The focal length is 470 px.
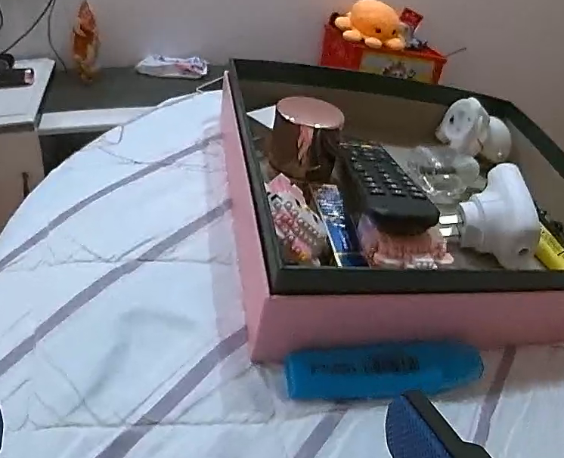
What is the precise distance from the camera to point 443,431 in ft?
0.29

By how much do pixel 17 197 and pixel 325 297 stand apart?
1031mm

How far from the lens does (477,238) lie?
0.935ft

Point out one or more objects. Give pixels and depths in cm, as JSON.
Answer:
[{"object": "blue case", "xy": [383, 369], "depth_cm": 20.6}]

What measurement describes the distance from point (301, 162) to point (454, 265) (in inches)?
4.73

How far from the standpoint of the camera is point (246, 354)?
0.21 m

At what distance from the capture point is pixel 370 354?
211 mm

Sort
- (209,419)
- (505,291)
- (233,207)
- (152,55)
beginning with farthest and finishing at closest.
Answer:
1. (152,55)
2. (233,207)
3. (505,291)
4. (209,419)

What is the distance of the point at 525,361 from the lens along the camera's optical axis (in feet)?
0.79

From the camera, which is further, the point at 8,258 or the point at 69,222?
the point at 69,222

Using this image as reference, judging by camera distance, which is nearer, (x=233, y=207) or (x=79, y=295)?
(x=79, y=295)

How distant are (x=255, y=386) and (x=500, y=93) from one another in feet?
6.14

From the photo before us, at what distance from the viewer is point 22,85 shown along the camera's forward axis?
985 millimetres

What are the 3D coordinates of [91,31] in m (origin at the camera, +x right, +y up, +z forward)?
(-0.463, 0.516, 1.043)

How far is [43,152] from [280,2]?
0.80 m

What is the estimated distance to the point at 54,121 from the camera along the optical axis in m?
0.95

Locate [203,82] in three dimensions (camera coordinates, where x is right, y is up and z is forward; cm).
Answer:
(-19.8, 39.3, 119.3)

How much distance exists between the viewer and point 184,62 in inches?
48.38
